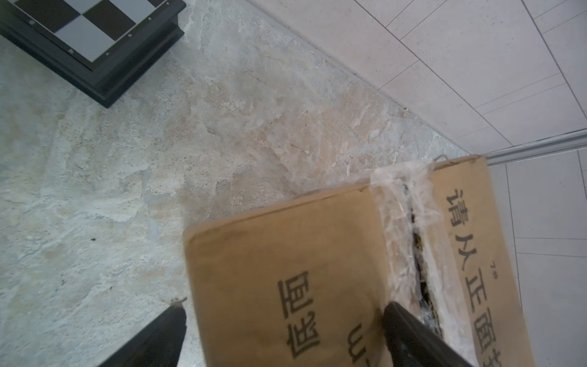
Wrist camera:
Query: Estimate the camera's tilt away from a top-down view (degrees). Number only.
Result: 33
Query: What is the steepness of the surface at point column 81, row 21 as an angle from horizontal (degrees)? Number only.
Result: 1
